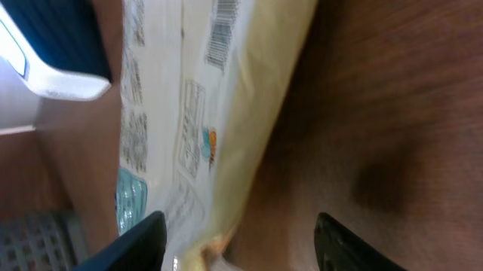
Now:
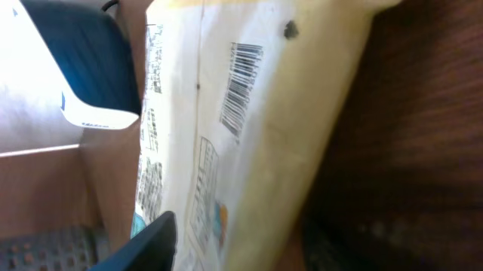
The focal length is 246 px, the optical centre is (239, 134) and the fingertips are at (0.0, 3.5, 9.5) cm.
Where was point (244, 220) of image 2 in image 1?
[231, 134]
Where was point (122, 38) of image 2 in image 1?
[85, 1]
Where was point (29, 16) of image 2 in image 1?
out of view
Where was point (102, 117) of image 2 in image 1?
[69, 84]
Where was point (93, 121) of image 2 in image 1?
[58, 89]
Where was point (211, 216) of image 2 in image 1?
[199, 144]
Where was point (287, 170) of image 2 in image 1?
[265, 88]
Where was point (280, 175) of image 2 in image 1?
[259, 92]
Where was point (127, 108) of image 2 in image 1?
[97, 72]
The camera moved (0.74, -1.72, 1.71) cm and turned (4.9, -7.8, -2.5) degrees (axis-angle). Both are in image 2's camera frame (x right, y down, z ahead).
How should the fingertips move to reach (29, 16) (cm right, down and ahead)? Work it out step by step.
In image 1: out of view, so can't triangulate
Depth by eye ≈ 19.8 cm
Right of the camera ≈ -17.1 cm
Down from the camera ≈ -9.7 cm
Offset = (right, down, depth) - fingertips = (-17.1, -9.7, 19.8) - (0.0, 3.5, 9.5) = (-17.1, -13.2, 10.3) cm
If I closed now, would that point be between the fingertips? no
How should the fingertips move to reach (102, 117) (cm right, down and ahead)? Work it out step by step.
In image 1: (69, 84)
Lens distortion: small
Without the rotation = (69, 84) rotated by (-4.9, 7.8, 2.5) degrees = (118, 103)
Shift in x = 118 - 102 = 16 px
Pixels from centre = 118 - 239 = -121 px
Depth = (focal length × move right - pixels from centre × move ahead) / shift = (246 × 0.74 - (-121) × 1.71) / 16 = (182.04 - (-206.91)) / 16 = 388.95 / 16 = 24.3 cm
Right of the camera ≈ -13.7 cm
Down from the camera ≈ -1.7 cm
Offset = (right, down, depth) - fingertips = (-13.7, -1.7, 24.3) - (0.0, 3.5, 9.5) = (-13.7, -5.2, 14.8) cm
If I closed now, would that point be between the fingertips? no
